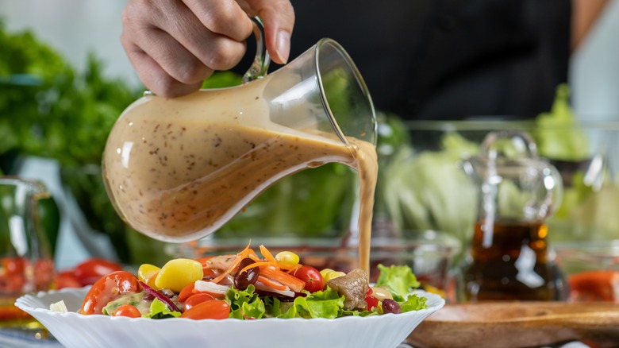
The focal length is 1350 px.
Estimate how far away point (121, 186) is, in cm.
83.5
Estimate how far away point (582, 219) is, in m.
1.308
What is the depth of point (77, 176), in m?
1.354
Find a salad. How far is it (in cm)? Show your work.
Pixel: (250, 290)
Edges: (50, 306), (421, 296)
Size in the image = sqrt((421 - 50)^2 + (306 - 296)^2) = 371 px
Physical size: about 20.4 cm
Depth = focal length * physical size / size in the image = 1350 * 20.4 / 371 = 74.2 cm
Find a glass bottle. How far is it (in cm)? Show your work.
Pixel: (512, 224)
Edges: (510, 299), (513, 132)
Size in the image = sqrt((513 - 510)^2 + (299 - 132)^2) = 167 px
Physical size: about 12.3 cm
Depth = focal length * physical size / size in the image = 1350 * 12.3 / 167 = 99.4 cm
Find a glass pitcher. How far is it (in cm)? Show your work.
Pixel: (234, 142)
Edges: (110, 195), (365, 85)
Size in the image = sqrt((365 - 110)^2 + (195 - 85)^2) = 278 px
Physical size: about 16.7 cm
Depth = focal length * physical size / size in the image = 1350 * 16.7 / 278 = 81.1 cm
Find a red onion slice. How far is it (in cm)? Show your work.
Pixel: (159, 296)
Edges: (137, 281), (180, 311)
Size in the image = sqrt((180 - 137)^2 + (311 - 281)^2) = 52 px
Physical size: about 2.8 cm
Depth = focal length * physical size / size in the image = 1350 * 2.8 / 52 = 72.7 cm
